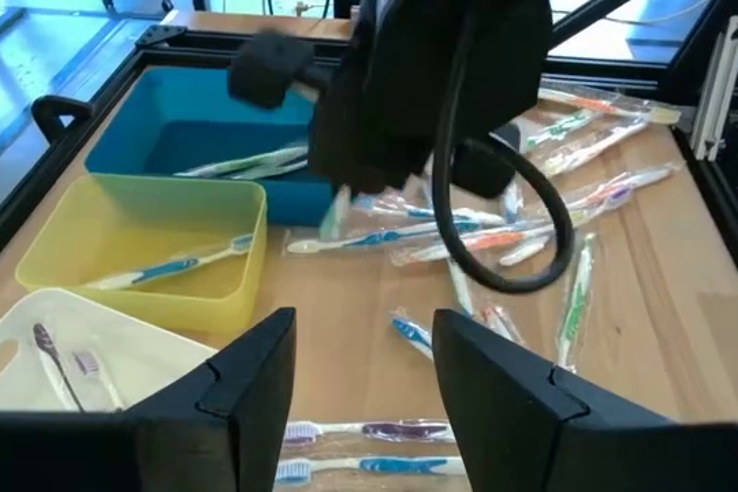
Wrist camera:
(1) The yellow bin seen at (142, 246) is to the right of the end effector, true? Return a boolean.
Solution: false
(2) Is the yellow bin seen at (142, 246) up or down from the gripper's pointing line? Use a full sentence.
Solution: To aim directly at the yellow bin seen at (142, 246), the end effector must shift, in its own frame, down.
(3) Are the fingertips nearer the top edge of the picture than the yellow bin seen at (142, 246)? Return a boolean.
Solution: False.
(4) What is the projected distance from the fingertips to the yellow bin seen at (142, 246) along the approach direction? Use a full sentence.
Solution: Only counting the approach direction, the yellow bin seen at (142, 246) is forward of the fingertip plane by 31.9 cm.
